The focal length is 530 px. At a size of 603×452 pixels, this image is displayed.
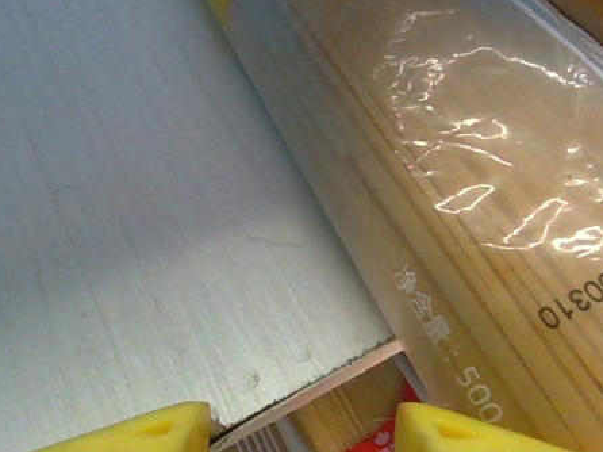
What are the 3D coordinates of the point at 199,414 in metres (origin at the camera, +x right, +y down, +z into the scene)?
(-0.016, 0.030, 0.082)

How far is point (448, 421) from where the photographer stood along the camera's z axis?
80 millimetres

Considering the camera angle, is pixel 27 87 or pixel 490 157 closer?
pixel 490 157

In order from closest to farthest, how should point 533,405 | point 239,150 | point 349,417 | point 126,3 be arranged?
point 533,405 → point 239,150 → point 126,3 → point 349,417

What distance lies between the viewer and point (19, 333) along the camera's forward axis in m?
0.098

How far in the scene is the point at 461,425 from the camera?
0.079 metres

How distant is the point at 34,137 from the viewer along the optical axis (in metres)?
0.120

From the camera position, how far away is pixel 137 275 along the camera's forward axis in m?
0.106

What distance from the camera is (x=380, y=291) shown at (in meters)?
0.111

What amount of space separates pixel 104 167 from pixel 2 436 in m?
0.058

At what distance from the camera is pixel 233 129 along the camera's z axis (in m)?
0.128

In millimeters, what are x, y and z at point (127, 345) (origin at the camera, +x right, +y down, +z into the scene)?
(-33, 23, 99)

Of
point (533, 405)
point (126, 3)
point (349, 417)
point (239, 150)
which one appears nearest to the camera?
point (533, 405)

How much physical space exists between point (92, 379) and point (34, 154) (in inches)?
2.15

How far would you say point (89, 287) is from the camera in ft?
0.340

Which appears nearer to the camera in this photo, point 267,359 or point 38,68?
point 267,359

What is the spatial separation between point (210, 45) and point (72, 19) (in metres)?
0.038

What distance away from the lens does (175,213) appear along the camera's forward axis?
114 mm

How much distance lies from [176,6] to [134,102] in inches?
1.48

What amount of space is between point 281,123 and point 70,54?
58 millimetres

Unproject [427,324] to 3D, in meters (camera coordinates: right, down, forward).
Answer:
(0.025, 0.019, 0.103)

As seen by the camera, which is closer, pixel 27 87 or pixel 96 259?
pixel 96 259

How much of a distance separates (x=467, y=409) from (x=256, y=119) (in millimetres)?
81
